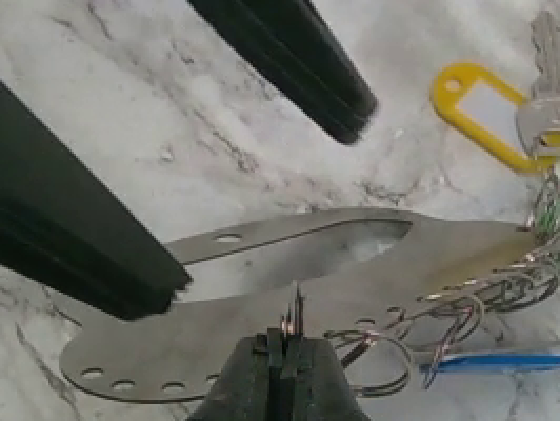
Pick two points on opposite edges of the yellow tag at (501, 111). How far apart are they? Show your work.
Physical span ≈ 2.3 cm
Edge pixels: (478, 144), (516, 91)
Span in pixels = sqrt((516 - 478)^2 + (144 - 91)^2) = 65 px
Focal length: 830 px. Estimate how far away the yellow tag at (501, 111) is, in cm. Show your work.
Depth = focal length * physical span / span in pixels = 830 * 2.3 / 65 = 29.4 cm
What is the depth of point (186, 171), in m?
0.284
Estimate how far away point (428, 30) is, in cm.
28.6
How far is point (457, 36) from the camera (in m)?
0.284
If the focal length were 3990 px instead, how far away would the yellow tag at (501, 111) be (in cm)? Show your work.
Depth = focal length * physical span / span in pixels = 3990 * 2.3 / 65 = 141.2 cm
